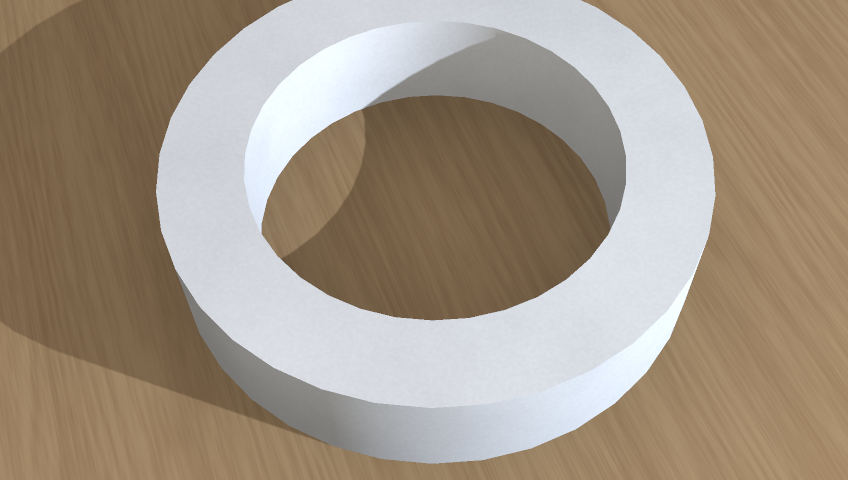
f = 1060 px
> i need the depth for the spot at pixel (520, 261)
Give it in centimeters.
about 22.5 centimetres
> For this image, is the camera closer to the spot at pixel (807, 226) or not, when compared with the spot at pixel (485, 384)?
no
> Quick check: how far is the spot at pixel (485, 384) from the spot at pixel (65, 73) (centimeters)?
about 14.0 centimetres
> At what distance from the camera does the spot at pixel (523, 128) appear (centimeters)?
about 24.6 centimetres
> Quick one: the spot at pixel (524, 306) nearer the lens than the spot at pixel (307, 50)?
yes
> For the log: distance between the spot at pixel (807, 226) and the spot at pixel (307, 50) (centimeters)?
about 11.5 centimetres
